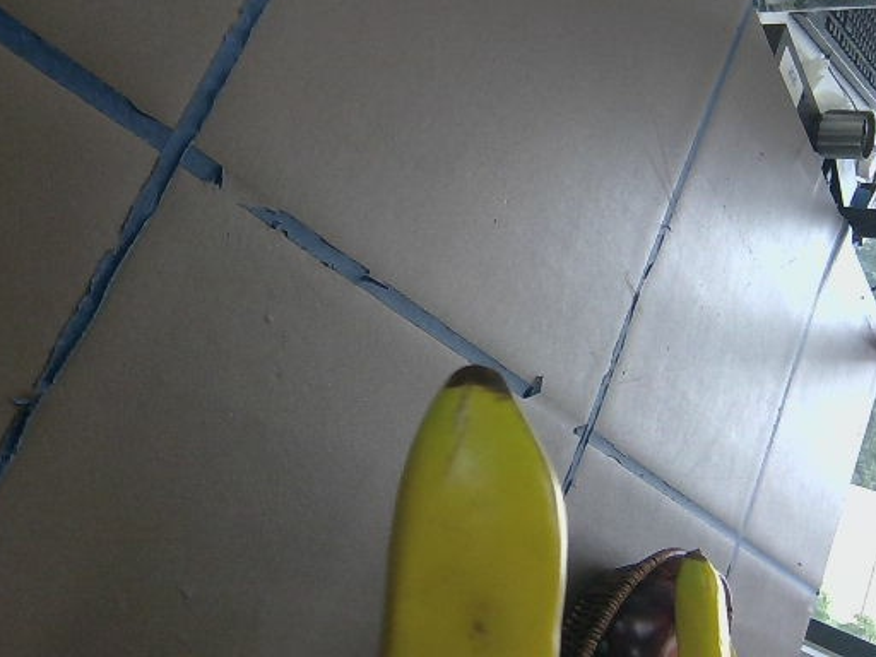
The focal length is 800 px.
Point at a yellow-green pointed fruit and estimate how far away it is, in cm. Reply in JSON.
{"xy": [474, 587], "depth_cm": 12.6}
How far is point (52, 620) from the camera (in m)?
0.306
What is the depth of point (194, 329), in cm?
33.3
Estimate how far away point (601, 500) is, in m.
0.615
